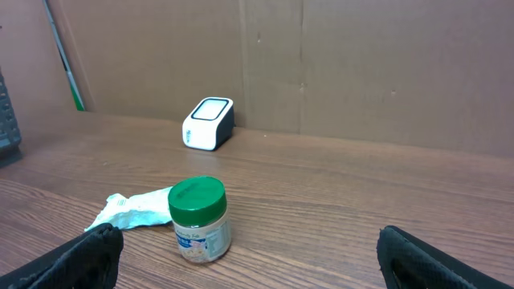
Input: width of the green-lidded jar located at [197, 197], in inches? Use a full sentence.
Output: From the image, the width of the green-lidded jar located at [197, 197] is estimated at 2.4 inches.
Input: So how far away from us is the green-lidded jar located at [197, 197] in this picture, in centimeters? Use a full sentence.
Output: Relative to the camera, the green-lidded jar located at [197, 197] sits at a depth of 29.2 centimeters.
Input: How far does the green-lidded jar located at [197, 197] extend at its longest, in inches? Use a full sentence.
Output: End to end, the green-lidded jar located at [197, 197] spans about 3.9 inches.
